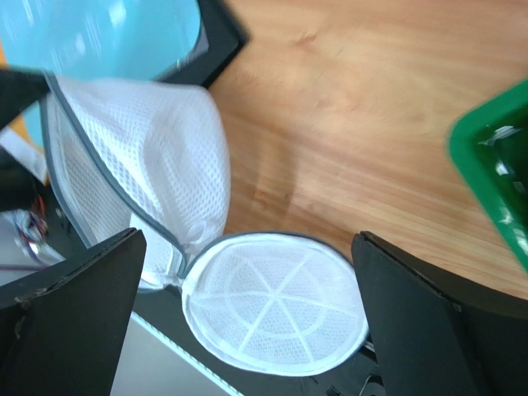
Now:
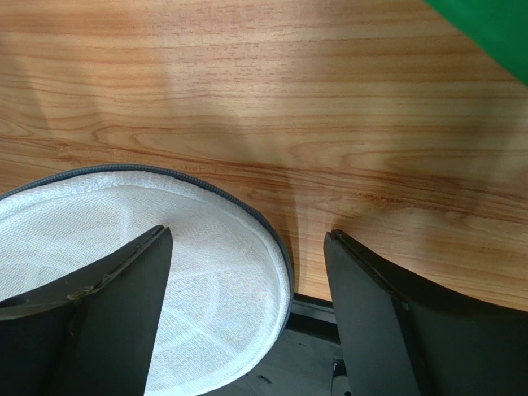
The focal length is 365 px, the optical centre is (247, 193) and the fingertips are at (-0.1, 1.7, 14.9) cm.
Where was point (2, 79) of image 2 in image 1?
[245, 147]
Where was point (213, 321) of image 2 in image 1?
[310, 335]
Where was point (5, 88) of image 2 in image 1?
[243, 152]
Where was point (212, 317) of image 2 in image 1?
[310, 332]
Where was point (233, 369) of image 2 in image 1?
[306, 369]
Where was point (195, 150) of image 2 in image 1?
[343, 224]
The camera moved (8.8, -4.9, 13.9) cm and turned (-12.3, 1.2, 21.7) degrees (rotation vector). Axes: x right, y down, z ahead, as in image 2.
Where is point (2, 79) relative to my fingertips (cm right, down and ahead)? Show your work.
Match in image 1: (245, 147)
Lens distortion: small
Corrected for the turn = (245, 147) rotated by (12.3, -1.2, -21.7) degrees = (204, 72)
Parallax in x = 204 - 2 = 202 px
Pixels from centre = 204 - 247 = -43 px
Depth = (focal length · move right - pixels from centre · move ahead) / parallax = (365 · 8.8 - (-43) · 13.9) / 202 = (3212 - (-597.7)) / 202 = 3809.7 / 202 = 18.9 cm
Right of the camera = (x - centre x) · depth / focal length = (2 - 247) · 18.9 / 365 = -12.7 cm
Down from the camera = (y - centre y) · depth / focal length = (79 - 193) · 18.9 / 365 = -5.9 cm
From the fingertips = (right, down, depth) - fingertips = (-12.7, -5.9, 18.9) - (-0.1, 1.7, 14.9) = (-12.6, -7.6, 4.0) cm
Between the fingers? no
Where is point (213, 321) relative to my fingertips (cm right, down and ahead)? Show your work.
Match in image 1: (310, 335)
Lens distortion: small
Corrected for the turn = (310, 335) rotated by (12.3, -1.2, -21.7) degrees = (331, 222)
Parallax in x = 331 - 213 = 118 px
Pixels from centre = 331 - 247 = 84 px
Depth = (focal length · move right - pixels from centre · move ahead) / parallax = (365 · 8.8 - 84 · 13.9) / 118 = (3212 - 1167.6) / 118 = 2044.4 / 118 = 17.3 cm
Right of the camera = (x - centre x) · depth / focal length = (213 - 247) · 17.3 / 365 = -1.6 cm
Down from the camera = (y - centre y) · depth / focal length = (321 - 193) · 17.3 / 365 = 6.1 cm
From the fingertips = (right, down, depth) - fingertips = (-1.6, 6.1, 17.3) - (-0.1, 1.7, 14.9) = (-1.5, 4.4, 2.4) cm
Between the fingers? no
